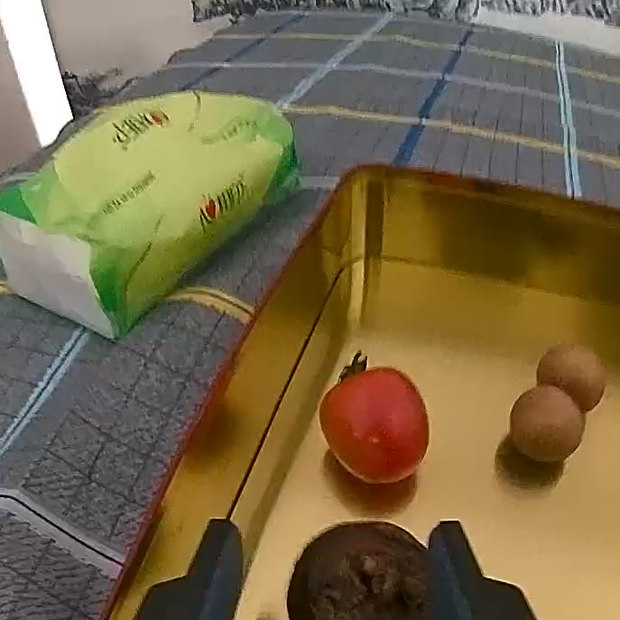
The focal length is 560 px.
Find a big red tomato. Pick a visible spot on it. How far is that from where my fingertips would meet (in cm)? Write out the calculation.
Where the fingertips would meet: pixel (334, 538), depth ≈ 13.1 cm
Big red tomato: pixel (372, 413), depth ≈ 15.7 cm
Ahead = object depth - fingertip depth = 15.7 - 13.1 = 2.6 cm
Right of the fingertips ≈ 1.1 cm
Down from the fingertips ≈ -2.9 cm
Distance = √(ahead² + right² + down²) = √(2.6² + 1.1² + (-2.9)²) = 4.0 cm
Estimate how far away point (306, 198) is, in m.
0.273
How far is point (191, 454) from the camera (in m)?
0.127
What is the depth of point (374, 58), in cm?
44.3
